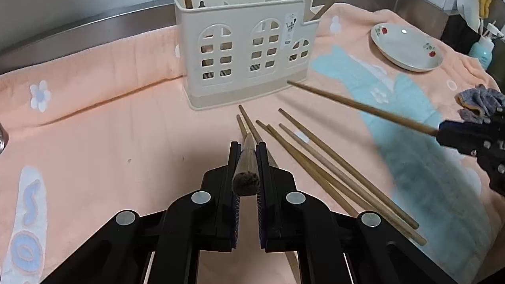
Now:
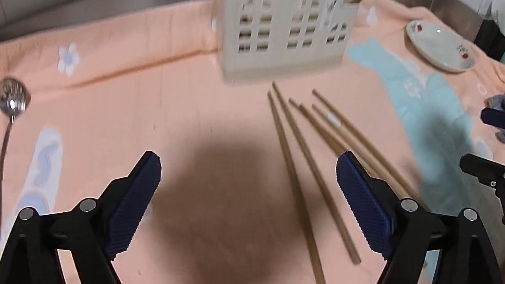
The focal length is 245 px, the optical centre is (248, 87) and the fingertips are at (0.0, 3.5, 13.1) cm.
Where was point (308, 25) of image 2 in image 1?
[270, 46]
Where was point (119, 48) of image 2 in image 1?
[87, 82]
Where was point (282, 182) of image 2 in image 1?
[254, 204]
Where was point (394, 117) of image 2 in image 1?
[362, 126]
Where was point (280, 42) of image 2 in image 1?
[243, 65]
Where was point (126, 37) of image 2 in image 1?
[93, 70]
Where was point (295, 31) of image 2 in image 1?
[257, 54]
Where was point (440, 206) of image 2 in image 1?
[415, 207]
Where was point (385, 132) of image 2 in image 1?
[353, 142]
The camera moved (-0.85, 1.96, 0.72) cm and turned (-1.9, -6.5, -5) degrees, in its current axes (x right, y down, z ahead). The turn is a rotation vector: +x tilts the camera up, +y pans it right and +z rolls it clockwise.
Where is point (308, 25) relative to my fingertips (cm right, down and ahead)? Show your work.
Same point in image 1: (270, 46)
Lens distortion: too large to triangulate
Depth: about 28.9 cm
Right of the camera: about 7.5 cm
Down from the camera: about -7.7 cm
From the fingertips = (right, down, depth) - fingertips = (7.5, -7.7, 28.9) - (0.0, 3.5, 13.1) = (7.5, -11.2, 15.8) cm
Between the fingers? no
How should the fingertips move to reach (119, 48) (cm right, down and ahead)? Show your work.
Same point in image 1: (87, 82)
Lens distortion: too large to triangulate
Depth: about 30.8 cm
Right of the camera: about -18.2 cm
Down from the camera: about -5.5 cm
From the fingertips = (right, down, depth) - fingertips = (-18.2, -5.5, 30.8) - (0.0, 3.5, 13.1) = (-18.2, -9.0, 17.7) cm
Between the fingers? no
